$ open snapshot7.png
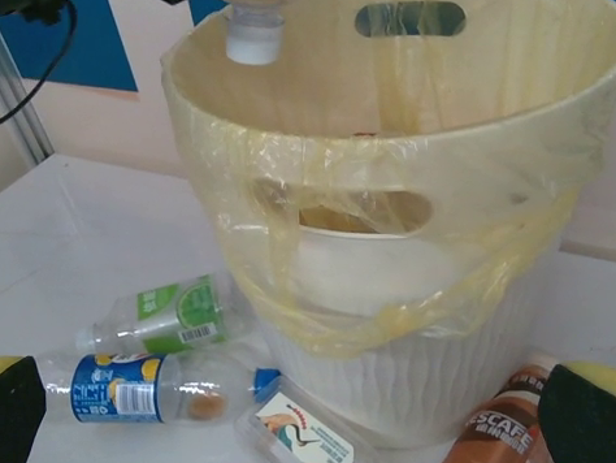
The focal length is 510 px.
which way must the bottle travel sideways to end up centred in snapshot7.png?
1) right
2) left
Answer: 1
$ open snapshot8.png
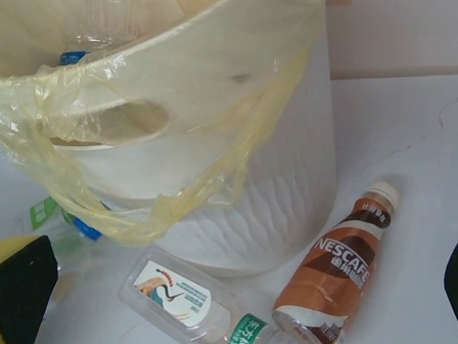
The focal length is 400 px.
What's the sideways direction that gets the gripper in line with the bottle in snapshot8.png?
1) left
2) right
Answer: 2
